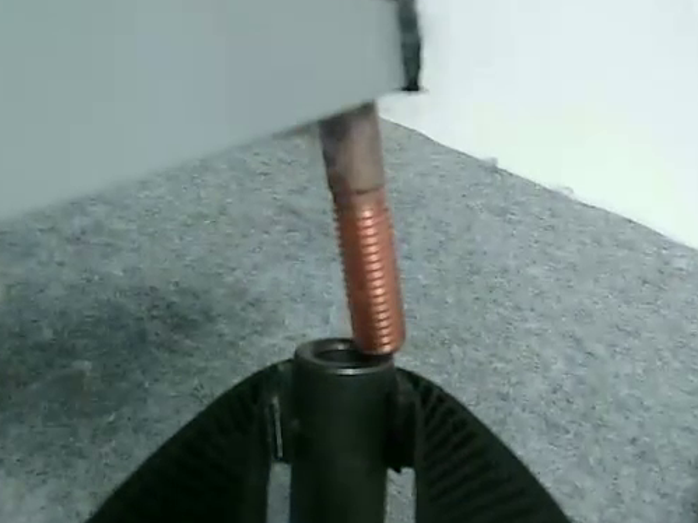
lens-to-point <97, 378> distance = 276 millimeters.
point <249, 346> observed depth = 301 millimeters.
the bolt located at <364, 232> observed depth = 105 millimeters.
the sleeve located at <337, 460> distance from viewpoint = 114 millimeters.
camera depth of point <602, 123> = 443 millimeters.
point <498, 501> depth from viewpoint = 89 millimeters.
point <34, 420> depth from viewpoint = 255 millimeters.
depth at point <390, 459> = 118 millimeters.
